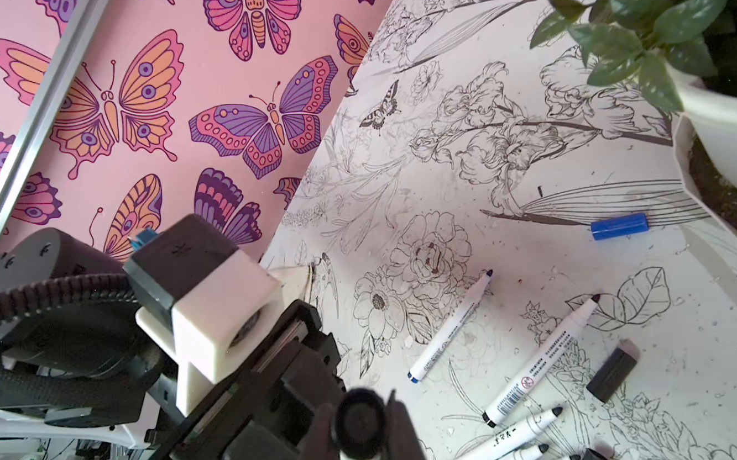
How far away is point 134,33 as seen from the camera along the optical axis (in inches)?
21.70

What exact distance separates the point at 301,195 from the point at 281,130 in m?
0.139

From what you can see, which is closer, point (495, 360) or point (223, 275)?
point (223, 275)

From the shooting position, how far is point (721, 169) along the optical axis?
237mm

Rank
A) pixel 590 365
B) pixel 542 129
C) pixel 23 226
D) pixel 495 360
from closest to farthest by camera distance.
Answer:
pixel 590 365 < pixel 495 360 < pixel 542 129 < pixel 23 226

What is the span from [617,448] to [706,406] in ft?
0.184

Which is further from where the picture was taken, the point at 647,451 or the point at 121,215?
the point at 121,215

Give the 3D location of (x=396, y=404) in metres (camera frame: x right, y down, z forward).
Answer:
(0.007, 0.040, 0.094)

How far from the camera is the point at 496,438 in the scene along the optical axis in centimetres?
29.5

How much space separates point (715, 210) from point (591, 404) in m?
0.145

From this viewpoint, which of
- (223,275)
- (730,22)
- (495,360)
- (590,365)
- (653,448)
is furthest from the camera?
(495,360)

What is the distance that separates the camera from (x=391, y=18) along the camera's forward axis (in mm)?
635

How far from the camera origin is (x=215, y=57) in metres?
0.616

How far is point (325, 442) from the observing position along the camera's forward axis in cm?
8.1

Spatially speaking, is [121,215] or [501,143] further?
[121,215]

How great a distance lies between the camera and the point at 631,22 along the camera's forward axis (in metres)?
0.158

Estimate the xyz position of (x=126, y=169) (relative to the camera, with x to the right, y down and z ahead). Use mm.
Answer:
(-408, -96, 614)

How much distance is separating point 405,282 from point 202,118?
1.519 ft

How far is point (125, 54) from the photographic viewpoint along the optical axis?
0.556 meters

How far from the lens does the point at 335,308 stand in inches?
19.77

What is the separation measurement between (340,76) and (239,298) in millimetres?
687

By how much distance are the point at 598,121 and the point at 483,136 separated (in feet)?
0.372

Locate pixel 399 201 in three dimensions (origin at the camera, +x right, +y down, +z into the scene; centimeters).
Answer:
(3.9, -3.4, 47.7)
